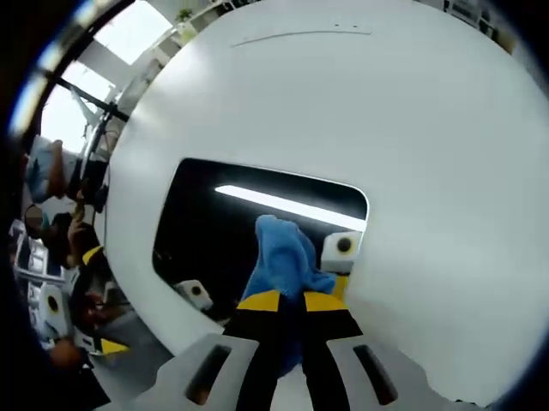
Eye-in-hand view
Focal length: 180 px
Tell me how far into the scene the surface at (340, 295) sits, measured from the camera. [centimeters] ~12.0 cm
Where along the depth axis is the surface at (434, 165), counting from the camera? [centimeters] ~11.6 cm
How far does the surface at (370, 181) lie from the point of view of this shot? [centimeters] ~13.4 cm
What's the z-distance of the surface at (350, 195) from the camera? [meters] ~0.132 m
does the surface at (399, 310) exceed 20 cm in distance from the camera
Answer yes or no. no
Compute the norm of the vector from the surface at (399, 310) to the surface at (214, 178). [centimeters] ~21.4 cm
